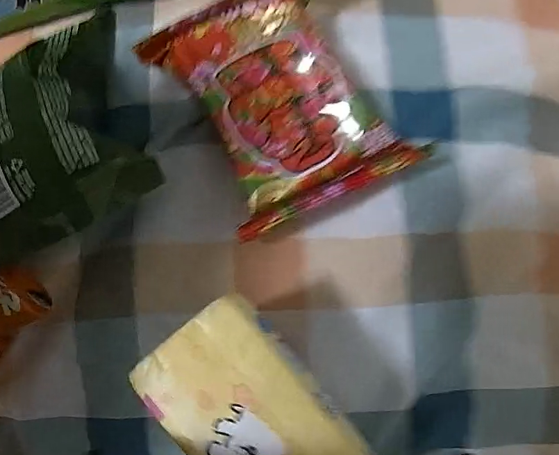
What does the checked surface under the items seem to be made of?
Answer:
Woven fabric
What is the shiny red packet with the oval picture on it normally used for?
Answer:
Holding sweets or snacks
What's the depth to the point at (67,247) (centimeters)?
Answer:
19.7
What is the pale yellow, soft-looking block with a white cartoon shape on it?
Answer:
Probably a pack of tissues
